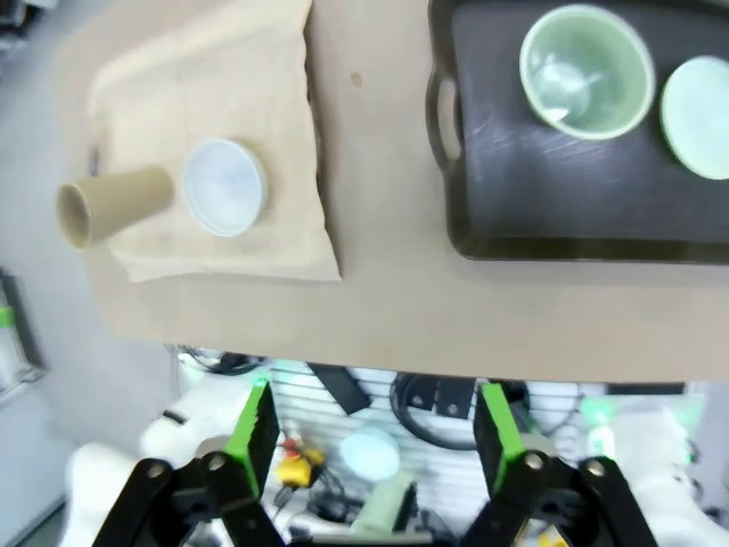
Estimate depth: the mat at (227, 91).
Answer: It's roughly 18.0 in from the lens.
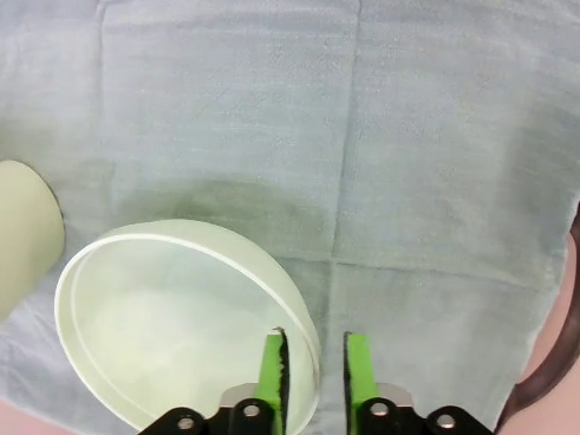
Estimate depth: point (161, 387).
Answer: It's roughly 7.2 in from the lens.
